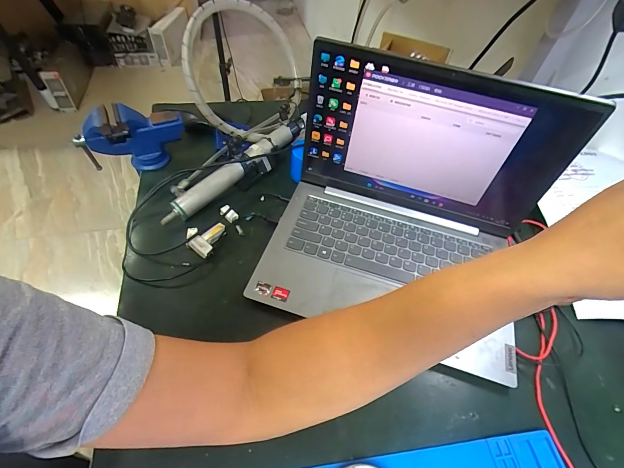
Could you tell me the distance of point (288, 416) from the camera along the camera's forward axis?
257 millimetres

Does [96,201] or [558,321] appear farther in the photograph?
[96,201]

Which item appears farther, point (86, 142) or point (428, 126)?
point (86, 142)

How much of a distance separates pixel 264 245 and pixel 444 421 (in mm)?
296

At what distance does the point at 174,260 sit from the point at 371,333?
0.999ft

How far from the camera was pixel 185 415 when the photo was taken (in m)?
0.232

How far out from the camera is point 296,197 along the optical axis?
50.6 centimetres

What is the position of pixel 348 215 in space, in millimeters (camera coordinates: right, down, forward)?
(54, -28, 487)

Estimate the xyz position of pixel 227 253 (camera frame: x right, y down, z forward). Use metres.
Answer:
(-0.116, 0.027, 0.448)

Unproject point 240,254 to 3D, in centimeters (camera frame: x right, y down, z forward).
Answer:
(-9.8, 2.8, 44.7)

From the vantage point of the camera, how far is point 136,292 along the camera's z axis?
404 millimetres

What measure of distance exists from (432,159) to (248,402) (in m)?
0.362

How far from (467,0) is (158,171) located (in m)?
1.107

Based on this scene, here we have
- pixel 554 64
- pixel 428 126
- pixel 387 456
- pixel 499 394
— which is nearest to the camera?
pixel 387 456

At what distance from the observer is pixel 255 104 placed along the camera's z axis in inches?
27.55

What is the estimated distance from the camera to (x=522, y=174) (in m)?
0.410

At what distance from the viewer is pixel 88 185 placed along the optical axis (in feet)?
5.299

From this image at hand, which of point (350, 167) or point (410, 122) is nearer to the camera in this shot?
point (410, 122)

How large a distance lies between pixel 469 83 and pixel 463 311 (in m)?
0.278

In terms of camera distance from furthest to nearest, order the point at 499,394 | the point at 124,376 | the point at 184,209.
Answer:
the point at 184,209 → the point at 499,394 → the point at 124,376

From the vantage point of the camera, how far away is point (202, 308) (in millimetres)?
397

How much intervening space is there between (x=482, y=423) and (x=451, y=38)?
1.264 meters

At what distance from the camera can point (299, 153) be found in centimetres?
51.8
